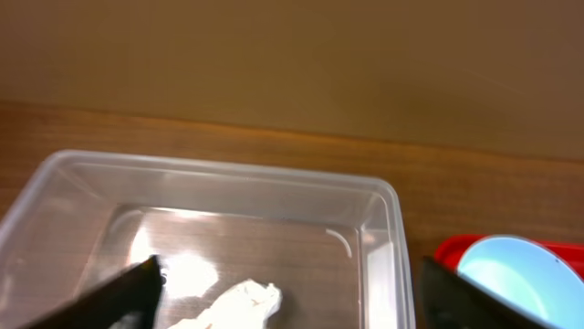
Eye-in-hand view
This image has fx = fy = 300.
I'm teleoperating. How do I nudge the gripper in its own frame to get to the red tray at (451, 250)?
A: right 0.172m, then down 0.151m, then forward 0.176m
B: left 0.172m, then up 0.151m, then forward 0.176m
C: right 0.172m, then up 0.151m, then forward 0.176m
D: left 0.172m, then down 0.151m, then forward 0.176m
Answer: A
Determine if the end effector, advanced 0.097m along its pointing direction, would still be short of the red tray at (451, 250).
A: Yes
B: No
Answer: A
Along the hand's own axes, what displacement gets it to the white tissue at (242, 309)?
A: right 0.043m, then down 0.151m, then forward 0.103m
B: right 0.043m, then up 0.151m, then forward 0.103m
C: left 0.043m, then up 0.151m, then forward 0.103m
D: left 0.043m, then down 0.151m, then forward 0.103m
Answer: D
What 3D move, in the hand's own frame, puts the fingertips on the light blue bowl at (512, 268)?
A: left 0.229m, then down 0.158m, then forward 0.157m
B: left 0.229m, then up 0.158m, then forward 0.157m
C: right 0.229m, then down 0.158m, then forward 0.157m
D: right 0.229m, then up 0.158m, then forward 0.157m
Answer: C
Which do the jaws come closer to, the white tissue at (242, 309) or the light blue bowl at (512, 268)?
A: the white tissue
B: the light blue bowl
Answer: A
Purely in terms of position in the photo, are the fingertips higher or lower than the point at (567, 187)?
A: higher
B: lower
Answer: B
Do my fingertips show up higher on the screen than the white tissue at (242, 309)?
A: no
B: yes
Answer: B
